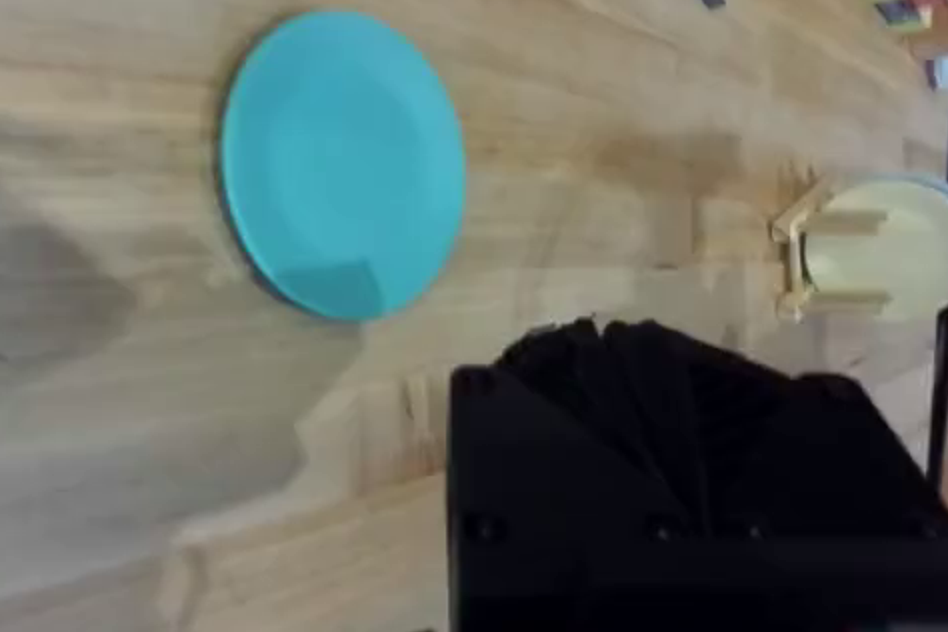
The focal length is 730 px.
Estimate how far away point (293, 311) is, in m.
0.273
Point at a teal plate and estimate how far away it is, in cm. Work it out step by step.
Pixel: (343, 153)
Opposite edges: (342, 13), (342, 319)
Apparent size = 319 - 13 = 306 px
True size ≈ 11.5 cm
Distance = focal length · true size / apparent size = 730 · 11.5 / 306 = 27.4 cm
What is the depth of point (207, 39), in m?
0.244
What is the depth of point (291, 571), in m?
0.279
